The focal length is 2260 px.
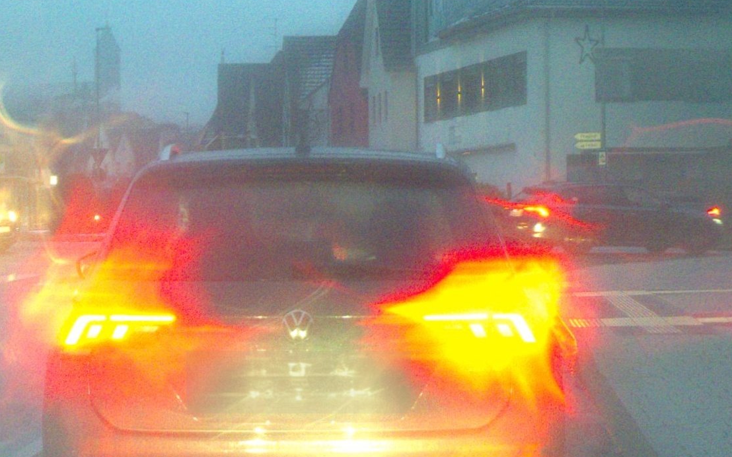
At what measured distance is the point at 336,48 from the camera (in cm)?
724

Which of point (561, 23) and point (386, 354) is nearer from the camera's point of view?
point (386, 354)

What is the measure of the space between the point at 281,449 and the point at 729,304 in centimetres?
1781

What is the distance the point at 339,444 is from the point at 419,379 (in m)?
0.33

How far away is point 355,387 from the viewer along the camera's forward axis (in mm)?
7198

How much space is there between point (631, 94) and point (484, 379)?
66.6m

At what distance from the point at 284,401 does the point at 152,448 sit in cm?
45

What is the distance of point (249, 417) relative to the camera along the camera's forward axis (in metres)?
7.23

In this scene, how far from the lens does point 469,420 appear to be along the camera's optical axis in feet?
23.6

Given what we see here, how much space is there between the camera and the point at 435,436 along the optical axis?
7.18 meters

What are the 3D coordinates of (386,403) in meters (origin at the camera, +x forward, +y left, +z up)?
(7.19, -0.07, -0.55)

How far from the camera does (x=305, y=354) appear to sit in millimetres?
7229

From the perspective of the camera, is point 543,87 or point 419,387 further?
point 543,87

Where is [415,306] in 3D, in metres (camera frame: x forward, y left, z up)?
(7.27, -0.16, -0.25)

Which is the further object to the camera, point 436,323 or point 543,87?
point 543,87

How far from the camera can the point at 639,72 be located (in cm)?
7343

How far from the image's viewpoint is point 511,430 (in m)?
7.20

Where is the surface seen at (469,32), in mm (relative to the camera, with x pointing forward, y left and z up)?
(7140, -324, 615)

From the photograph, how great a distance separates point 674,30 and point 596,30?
262 cm

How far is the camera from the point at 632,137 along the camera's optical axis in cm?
7333

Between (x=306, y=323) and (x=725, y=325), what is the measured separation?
49.1 ft
